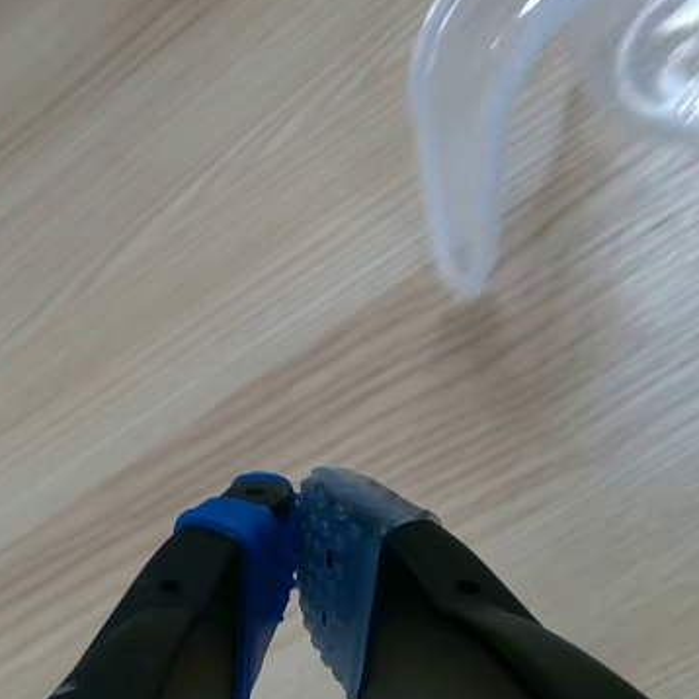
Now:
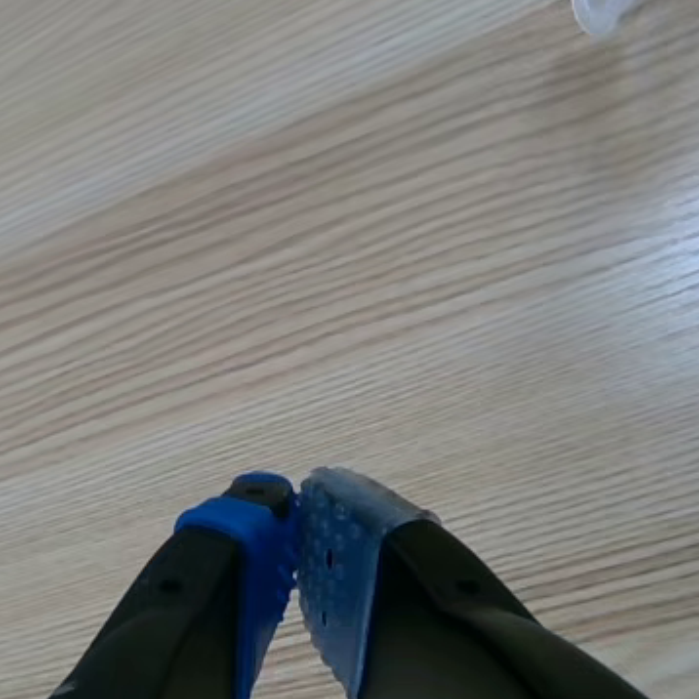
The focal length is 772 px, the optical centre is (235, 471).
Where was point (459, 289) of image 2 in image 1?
hidden
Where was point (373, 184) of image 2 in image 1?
[302, 456]
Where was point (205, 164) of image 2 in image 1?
[143, 456]
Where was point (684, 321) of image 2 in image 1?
[621, 551]
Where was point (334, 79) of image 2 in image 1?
[245, 360]
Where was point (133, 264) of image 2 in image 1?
[93, 564]
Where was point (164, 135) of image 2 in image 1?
[100, 433]
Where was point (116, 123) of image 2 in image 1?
[53, 427]
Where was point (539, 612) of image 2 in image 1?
out of view
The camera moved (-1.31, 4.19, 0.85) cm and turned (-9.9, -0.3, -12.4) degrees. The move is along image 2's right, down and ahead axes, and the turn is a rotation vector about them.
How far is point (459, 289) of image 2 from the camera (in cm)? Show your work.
Match in image 1: hidden, so can't triangulate
Estimated depth ≈ 19.8 cm
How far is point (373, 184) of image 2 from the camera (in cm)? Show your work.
Match in image 1: (302, 456)
Lens distortion: small
With the camera's turn undone = (302, 456) rotated by (9.9, 0.3, 12.4) degrees = (323, 337)
Disparity in y = 337 - 184 = 153 px
Pixels from centre = 337 - 471 = -134 px
Depth = (focal length × move down - pixels from centre × move ahead) / disparity = (772 × 4.19 - (-134) × 0.85) / 153 = (3234.68 - (-113.9)) / 153 = 3348.58 / 153 = 21.9 cm
